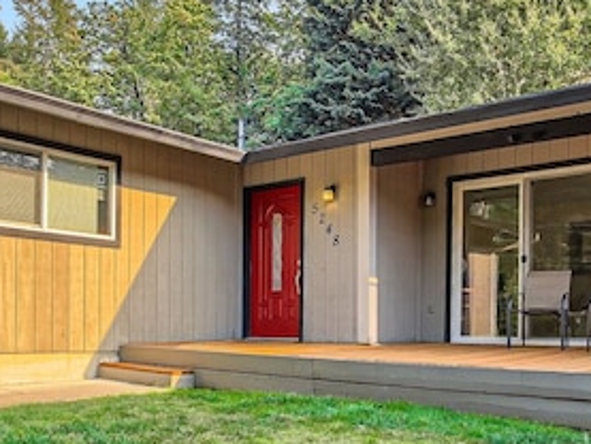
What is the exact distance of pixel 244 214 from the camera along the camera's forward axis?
9094mm

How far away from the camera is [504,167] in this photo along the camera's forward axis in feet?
26.1

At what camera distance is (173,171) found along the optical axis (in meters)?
8.23

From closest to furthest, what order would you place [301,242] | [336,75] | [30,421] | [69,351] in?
[30,421] < [69,351] < [301,242] < [336,75]

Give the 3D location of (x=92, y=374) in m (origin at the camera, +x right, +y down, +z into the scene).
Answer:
(-2.05, 1.54, 7.33)

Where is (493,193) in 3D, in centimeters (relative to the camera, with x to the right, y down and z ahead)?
(213, -32, 809)

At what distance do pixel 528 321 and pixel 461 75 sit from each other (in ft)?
25.6

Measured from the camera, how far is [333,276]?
321 inches

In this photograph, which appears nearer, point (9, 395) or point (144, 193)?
point (9, 395)

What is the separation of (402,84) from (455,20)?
5.32ft

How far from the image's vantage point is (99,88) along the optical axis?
70.8ft

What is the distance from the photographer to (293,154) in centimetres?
802

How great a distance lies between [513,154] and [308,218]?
7.56 ft

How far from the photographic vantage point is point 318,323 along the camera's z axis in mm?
8222

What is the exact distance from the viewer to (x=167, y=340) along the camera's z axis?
814 centimetres

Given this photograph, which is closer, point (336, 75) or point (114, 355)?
point (114, 355)

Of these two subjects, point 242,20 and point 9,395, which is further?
point 242,20

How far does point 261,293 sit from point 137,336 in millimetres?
1761

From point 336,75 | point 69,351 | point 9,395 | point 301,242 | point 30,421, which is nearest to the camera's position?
point 30,421

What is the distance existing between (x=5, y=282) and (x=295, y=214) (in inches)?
134

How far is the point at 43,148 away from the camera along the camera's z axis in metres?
6.84

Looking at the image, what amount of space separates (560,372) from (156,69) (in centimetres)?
1694

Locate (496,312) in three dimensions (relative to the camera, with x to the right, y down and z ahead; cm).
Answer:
(213, 97, 807)
